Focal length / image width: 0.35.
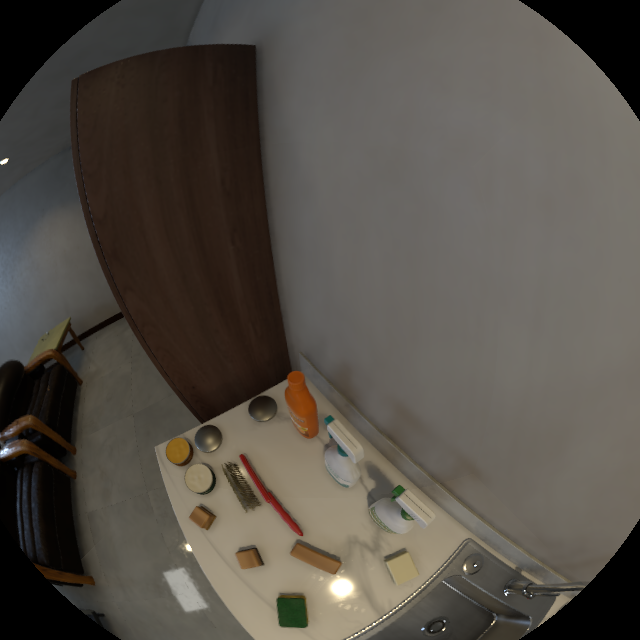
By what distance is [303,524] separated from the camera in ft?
1.324

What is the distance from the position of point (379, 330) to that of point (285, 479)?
47.4cm

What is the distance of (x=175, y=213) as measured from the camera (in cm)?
40.4

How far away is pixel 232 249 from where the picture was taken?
0.542 meters

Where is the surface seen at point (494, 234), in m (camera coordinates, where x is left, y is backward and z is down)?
(-0.174, -0.169, -0.085)

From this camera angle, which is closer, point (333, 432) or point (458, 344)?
point (458, 344)

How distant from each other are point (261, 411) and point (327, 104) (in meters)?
0.787

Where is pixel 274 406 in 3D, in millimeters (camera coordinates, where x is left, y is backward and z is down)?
(147, -686, 279)

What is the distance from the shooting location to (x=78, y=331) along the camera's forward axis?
87.31 inches

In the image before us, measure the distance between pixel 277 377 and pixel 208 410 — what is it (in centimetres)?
31.6

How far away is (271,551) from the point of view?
13.31 inches

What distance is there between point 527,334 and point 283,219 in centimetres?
51.6

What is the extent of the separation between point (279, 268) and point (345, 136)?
42.2cm

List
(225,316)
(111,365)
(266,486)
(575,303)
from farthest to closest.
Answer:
(111,365) > (225,316) > (266,486) > (575,303)

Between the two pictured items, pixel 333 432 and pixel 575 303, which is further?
pixel 333 432

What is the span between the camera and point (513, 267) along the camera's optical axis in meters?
0.164

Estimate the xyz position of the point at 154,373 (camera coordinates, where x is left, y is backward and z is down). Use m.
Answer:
(1.740, -1.900, 0.562)

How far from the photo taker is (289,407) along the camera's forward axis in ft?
1.776

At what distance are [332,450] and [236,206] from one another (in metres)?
0.618

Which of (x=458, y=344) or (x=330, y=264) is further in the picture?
(x=330, y=264)

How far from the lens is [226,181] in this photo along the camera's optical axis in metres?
0.439

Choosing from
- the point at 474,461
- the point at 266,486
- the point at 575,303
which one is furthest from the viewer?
the point at 266,486

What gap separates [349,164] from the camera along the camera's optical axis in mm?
277
